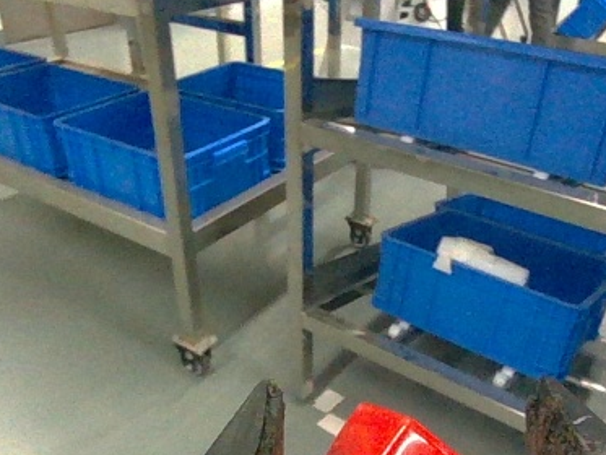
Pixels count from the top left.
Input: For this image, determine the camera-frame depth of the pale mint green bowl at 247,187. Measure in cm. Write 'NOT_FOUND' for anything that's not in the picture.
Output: NOT_FOUND
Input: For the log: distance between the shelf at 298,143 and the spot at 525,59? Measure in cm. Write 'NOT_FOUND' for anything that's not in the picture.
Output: Roughly 41.7 cm.
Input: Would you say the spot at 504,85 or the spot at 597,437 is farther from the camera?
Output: The spot at 504,85.
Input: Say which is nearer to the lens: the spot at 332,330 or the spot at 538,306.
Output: The spot at 538,306.
